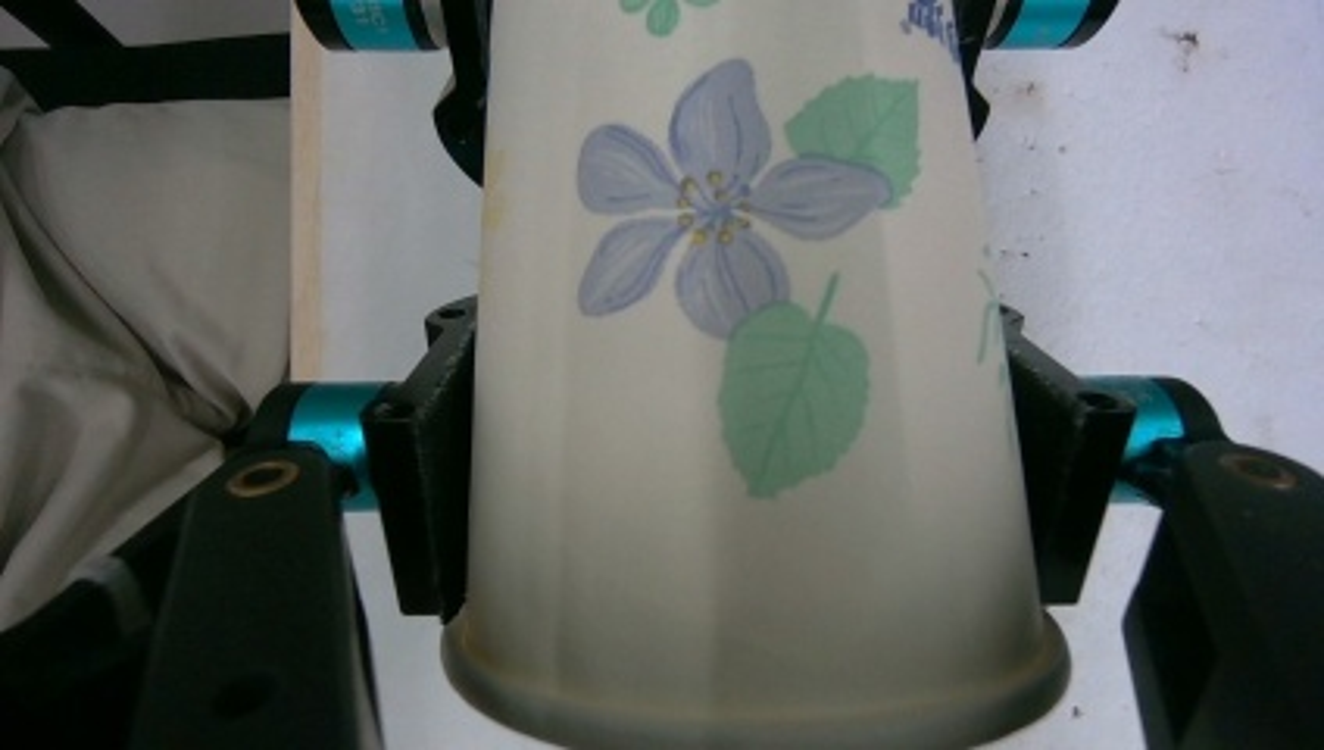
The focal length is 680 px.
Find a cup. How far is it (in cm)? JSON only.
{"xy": [735, 389], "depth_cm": 5.4}
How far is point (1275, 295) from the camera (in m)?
0.188
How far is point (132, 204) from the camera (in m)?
0.342
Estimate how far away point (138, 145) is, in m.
0.350
